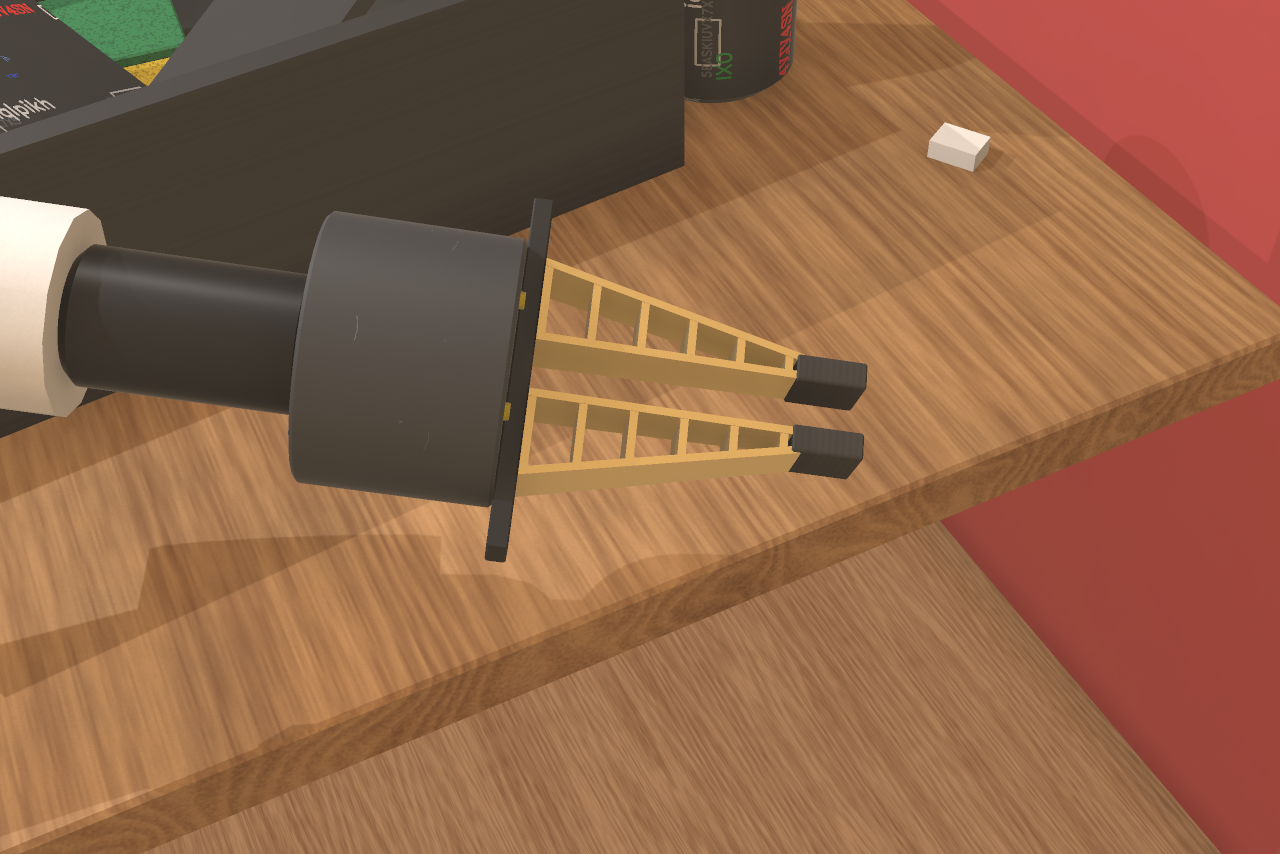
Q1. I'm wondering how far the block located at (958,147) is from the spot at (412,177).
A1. 25.5 centimetres

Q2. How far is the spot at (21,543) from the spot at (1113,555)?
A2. 83.0 centimetres

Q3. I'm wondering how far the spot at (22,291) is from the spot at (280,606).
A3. 17.5 centimetres

